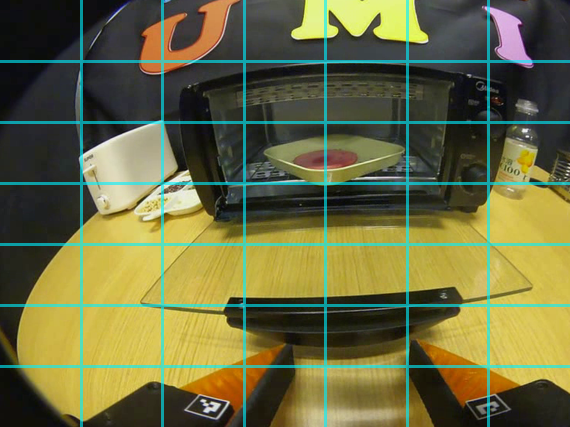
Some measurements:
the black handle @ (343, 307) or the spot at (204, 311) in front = The black handle @ (343, 307).
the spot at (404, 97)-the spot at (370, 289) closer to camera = The spot at (370, 289).
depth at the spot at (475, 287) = 6.0 in.
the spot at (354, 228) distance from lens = 10.2 in.
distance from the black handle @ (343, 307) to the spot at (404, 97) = 10.2 in.
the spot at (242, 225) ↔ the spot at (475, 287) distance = 10.4 in.
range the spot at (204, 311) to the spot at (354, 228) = 7.1 in.
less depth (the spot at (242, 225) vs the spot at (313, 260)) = The spot at (313, 260).
